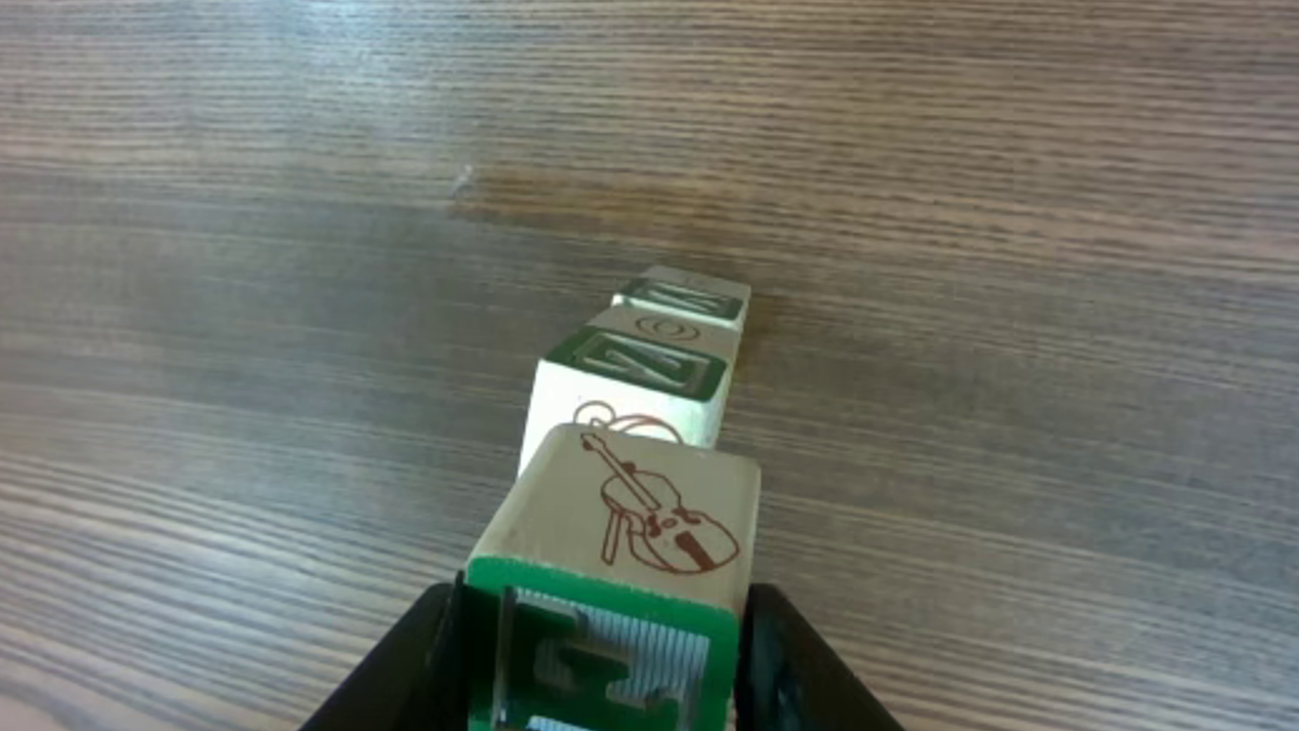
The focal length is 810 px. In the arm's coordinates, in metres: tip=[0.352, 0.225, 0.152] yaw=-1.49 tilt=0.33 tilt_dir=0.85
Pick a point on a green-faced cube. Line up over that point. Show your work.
Green-faced cube: at (609, 564)
Going straight down, the gripper lands at: (603, 623)
Offset right in the picture ≈ 0.002 m
Offset up in the picture ≈ 0.011 m
Picture right, in the arm's axes = (cos(yaw), sin(yaw)) = (cos(-1.49), sin(-1.49)) = (0.081, -0.997)
Picture up, in the arm's axes = (-sin(yaw), cos(yaw)) = (0.997, 0.081)
Move = offset right × picture right + offset up × picture up = 0.002 × (0.081, -0.997) + 0.011 × (0.997, 0.081) = (0.011, -0.001) m
New position = tip + move = (0.352, 0.225) + (0.011, -0.001) = (0.363, 0.224) m
Distance to move = √(0.011² + (-0.001)²) = 0.011 m
Lined up before the move (within 0.02 m)? 0.011 < 0.02, so yes
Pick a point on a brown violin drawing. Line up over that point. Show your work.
Brown violin drawing: at (672, 536)
Going straight down, the gripper lands at: (603, 623)
Offset right in the picture ≈ 0.007 m
Offset up in the picture ≈ 0.010 m
Picture right, in the arm's axes = (cos(yaw), sin(yaw)) = (cos(-1.49), sin(-1.49)) = (0.081, -0.997)
Picture up, in the arm's axes = (-sin(yaw), cos(yaw)) = (0.997, 0.081)
Move = offset right × picture right + offset up × picture up = 0.007 × (0.081, -0.997) + 0.010 × (0.997, 0.081) = (0.011, -0.006) m
New position = tip + move = (0.352, 0.225) + (0.011, -0.006) = (0.363, 0.219) m
Distance to move = √(0.011² + (-0.006)²) = 0.013 m
Lined up before the move (within 0.02 m)? 0.013 < 0.02, so yes
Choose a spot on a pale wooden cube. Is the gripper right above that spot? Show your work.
Pale wooden cube: at (631, 379)
Going straight down, the gripper lands at: (603, 623)
Offset right in the picture ≈ -0.007 m (measured parallel to the ground, though from here the point appears right of the landing spot)
Offset up in the picture ≈ 0.017 m
Picture right, in the arm's axes = (cos(yaw), sin(yaw)) = (cos(-1.49), sin(-1.49)) = (0.081, -0.997)
Picture up, in the arm's axes = (-sin(yaw), cos(yaw)) = (0.997, 0.081)
Move = offset right × picture right + offset up × picture up = -0.007 × (0.081, -0.997) + 0.017 × (0.997, 0.081) = (0.016, 0.008) m
New position = tip + move = (0.352, 0.225) + (0.016, 0.008) = (0.368, 0.233) m
Distance to move = √(0.016² + 0.008²) = 0.018 m
Lined up (within 0.02 m)? 0.018 < 0.02, so yes
